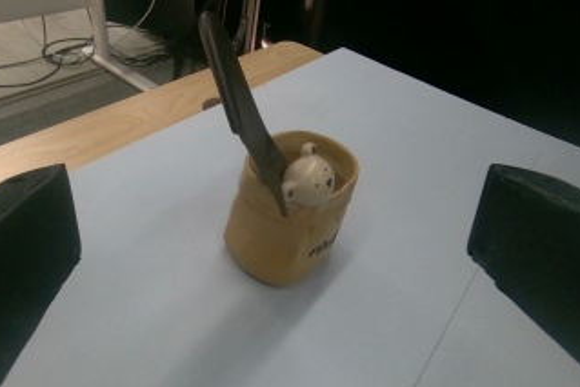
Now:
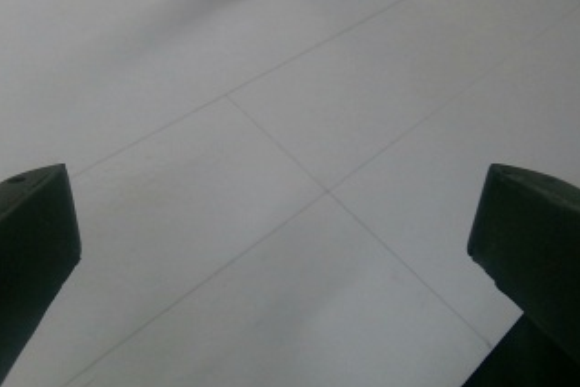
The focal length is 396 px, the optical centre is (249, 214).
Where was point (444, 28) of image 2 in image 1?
[503, 378]
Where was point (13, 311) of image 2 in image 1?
on the gripper
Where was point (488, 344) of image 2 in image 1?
out of view
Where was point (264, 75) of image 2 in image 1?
out of view
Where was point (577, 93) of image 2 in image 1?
out of view
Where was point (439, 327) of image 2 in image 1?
out of view
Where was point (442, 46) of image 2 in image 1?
out of view
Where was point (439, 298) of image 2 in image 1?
out of view
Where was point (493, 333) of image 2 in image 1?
out of view
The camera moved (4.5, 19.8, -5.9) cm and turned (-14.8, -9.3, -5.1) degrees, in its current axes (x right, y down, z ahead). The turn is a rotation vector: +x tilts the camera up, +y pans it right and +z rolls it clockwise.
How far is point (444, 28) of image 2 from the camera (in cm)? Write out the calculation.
Match in image 1: (503, 378)
Lens distortion: small
Corrected for the turn = (503, 378) rotated by (14.8, 9.3, 5.1) degrees = (566, 305)
Disparity in y = 305 - 28 = 277 px
Pixels from centre = 305 - 214 = 91 px
Depth = (focal length · move down - pixels from centre · move ahead) / disparity = (396 · 19.8 - 91 · (-5.9)) / 277 = (7840.8 - (-536.9)) / 277 = 8377.7 / 277 = 30.2 cm
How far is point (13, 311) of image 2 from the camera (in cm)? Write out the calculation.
Match in image 1: it moves with the camera, so can't triangulate
Depth by eye ≈ 6.6 cm
